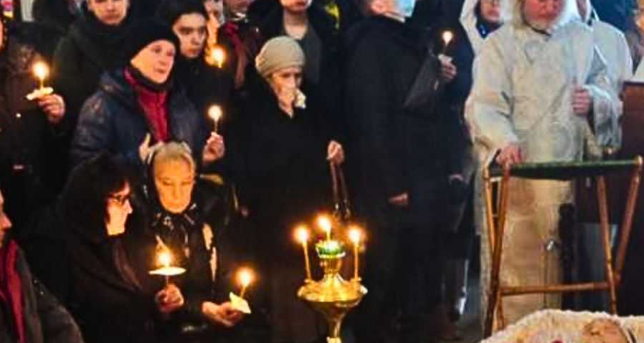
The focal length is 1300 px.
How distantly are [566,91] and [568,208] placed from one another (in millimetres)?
348

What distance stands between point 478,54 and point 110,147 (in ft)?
4.18

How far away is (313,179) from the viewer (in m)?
3.76

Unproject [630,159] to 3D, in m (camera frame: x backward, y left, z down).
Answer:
(-3.54, -0.85, -0.03)

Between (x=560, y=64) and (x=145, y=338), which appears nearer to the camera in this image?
(x=145, y=338)

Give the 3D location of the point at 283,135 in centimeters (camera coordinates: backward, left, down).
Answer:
(-368, 11, -10)

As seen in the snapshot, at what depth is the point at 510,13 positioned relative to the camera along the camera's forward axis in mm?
3829

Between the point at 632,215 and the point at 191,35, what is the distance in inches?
49.9

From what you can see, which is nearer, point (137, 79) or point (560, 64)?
point (137, 79)

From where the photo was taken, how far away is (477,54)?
3.92 meters

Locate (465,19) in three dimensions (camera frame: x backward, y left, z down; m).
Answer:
(-4.03, -0.45, -0.47)

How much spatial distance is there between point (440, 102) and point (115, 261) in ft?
4.33

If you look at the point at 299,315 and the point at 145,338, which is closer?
the point at 145,338

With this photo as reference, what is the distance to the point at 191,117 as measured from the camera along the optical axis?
3369 mm

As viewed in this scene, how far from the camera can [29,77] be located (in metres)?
3.09

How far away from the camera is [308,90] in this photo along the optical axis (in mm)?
3744

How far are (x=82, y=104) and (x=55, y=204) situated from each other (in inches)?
11.7

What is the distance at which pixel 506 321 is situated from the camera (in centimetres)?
381

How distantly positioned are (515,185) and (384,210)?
40cm

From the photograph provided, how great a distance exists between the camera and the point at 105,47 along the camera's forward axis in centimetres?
318

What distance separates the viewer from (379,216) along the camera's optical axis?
389cm
